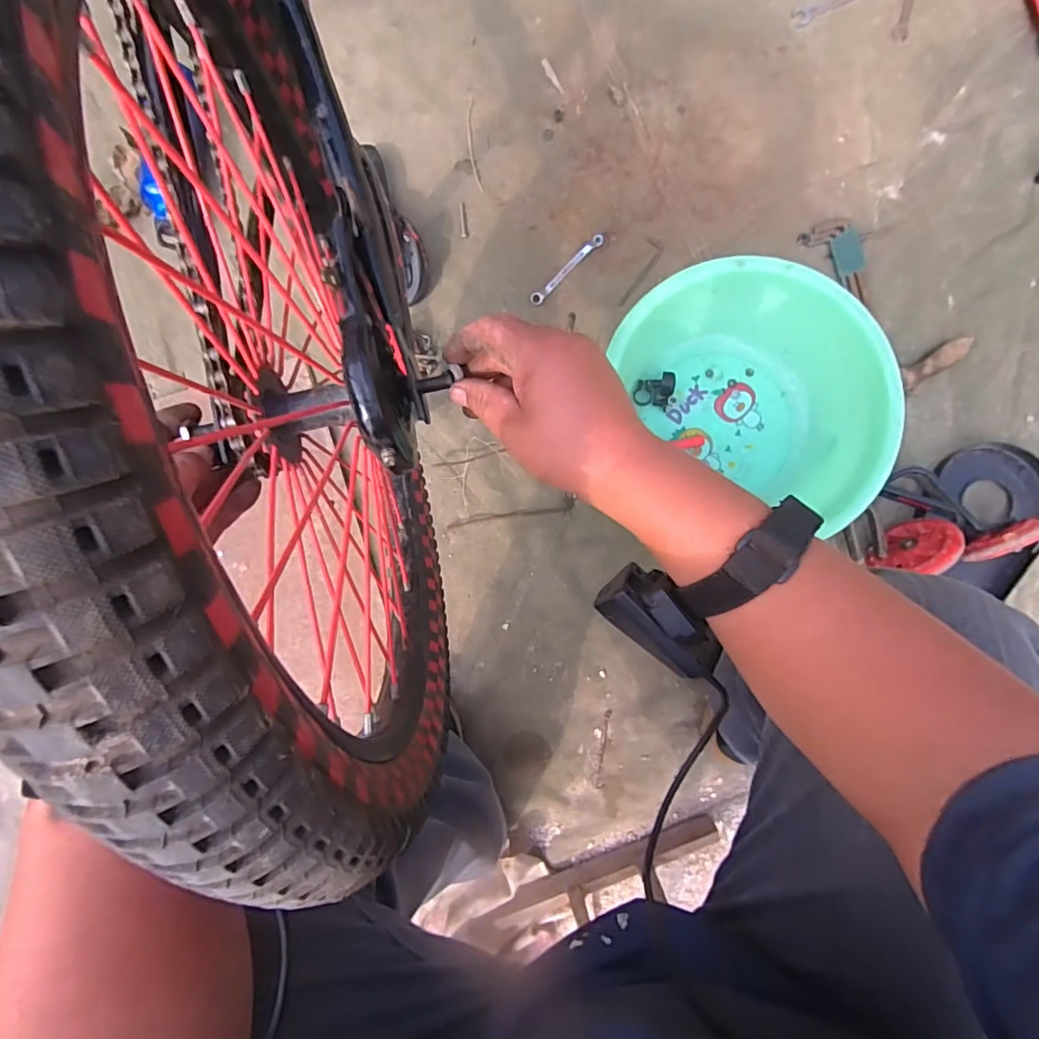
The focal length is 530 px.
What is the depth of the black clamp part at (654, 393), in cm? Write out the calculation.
Edges: (633, 391), (674, 391)
Actual size across the view: about 6.0 cm
Size in pixels = 674 - 633 = 41 px
Distance = focal length * actual size / size in pixels = 530 * 6.0 / 41 = 77.6 cm
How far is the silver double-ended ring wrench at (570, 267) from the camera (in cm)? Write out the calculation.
Edges: (531, 304), (604, 234)
Actual size across the view: about 14.7 cm
Size in pixels = sqrt((604 - 531)^2 + (304 - 234)^2) = 101 px
Distance = focal length * actual size / size in pixels = 530 * 14.7 / 101 = 77.1 cm
